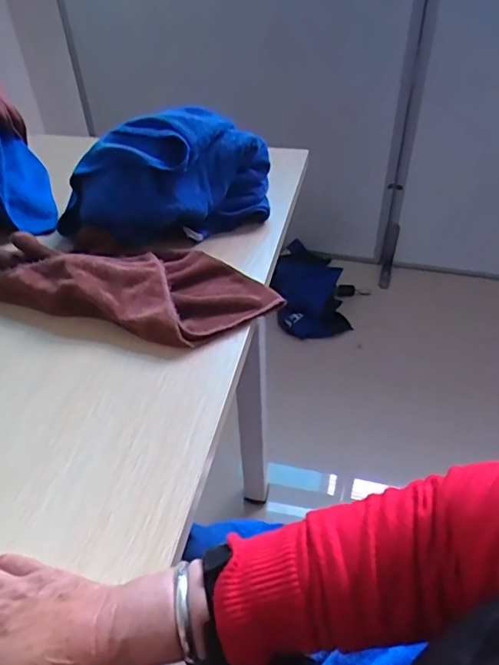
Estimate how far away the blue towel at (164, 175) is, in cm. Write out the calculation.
Opposite edges: (69, 182), (270, 169)
Actual size ≈ 27.1 cm
Size in pixels = √((270 - 69)² + (182 - 169)²) = 201 px
Focal length ≈ 520 px
Distance = focal length · actual size / size in pixels = 520 · 27.1 / 201 = 70.1 cm
